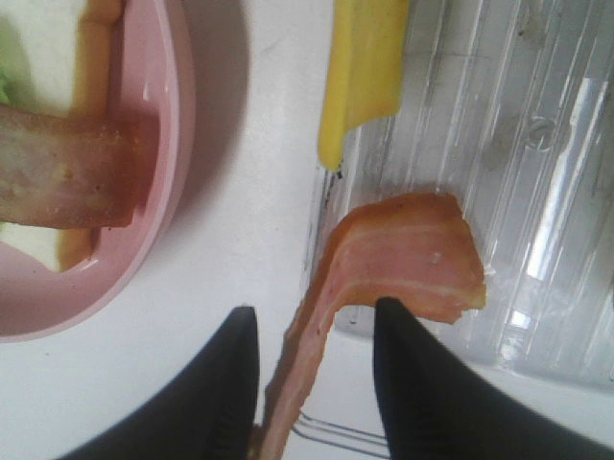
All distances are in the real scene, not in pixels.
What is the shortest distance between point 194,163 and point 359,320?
0.093 m

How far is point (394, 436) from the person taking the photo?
0.101 metres

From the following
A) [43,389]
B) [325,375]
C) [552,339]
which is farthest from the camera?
[43,389]

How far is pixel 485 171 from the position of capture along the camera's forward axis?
0.171 metres

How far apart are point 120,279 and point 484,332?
0.139 meters

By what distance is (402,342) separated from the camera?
0.095 metres

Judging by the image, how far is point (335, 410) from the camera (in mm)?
214

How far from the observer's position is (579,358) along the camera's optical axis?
18.5 cm

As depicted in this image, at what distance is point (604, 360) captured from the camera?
18.4 cm

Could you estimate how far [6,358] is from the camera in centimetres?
24.0

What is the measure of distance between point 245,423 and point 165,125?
0.108 metres

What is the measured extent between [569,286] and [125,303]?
0.183 metres

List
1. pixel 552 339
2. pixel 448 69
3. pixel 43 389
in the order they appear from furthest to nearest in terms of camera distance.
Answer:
pixel 43 389, pixel 552 339, pixel 448 69

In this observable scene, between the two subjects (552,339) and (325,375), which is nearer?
(552,339)

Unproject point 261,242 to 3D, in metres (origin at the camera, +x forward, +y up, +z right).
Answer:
(0.196, -0.012, -0.019)

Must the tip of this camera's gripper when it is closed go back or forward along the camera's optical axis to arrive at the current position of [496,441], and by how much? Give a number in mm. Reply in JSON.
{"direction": "back", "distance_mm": 58}

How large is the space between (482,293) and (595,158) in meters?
0.060

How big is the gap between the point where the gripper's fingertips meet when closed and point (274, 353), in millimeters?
97

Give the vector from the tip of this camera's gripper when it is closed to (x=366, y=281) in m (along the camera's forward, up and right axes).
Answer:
(0.059, 0.005, 0.022)

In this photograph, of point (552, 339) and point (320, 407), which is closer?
point (552, 339)

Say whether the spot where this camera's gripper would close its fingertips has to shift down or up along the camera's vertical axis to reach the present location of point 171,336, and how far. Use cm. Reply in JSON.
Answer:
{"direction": "down", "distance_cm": 2.5}

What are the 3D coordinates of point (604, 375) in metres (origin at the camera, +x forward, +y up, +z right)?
(0.186, -0.062, 0.114)

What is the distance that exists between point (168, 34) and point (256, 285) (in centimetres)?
10.5

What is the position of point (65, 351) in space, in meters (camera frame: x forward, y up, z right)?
(0.232, -0.066, -0.115)

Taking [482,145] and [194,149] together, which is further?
[194,149]

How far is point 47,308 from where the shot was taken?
199 millimetres

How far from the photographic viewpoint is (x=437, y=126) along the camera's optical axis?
6.65 inches
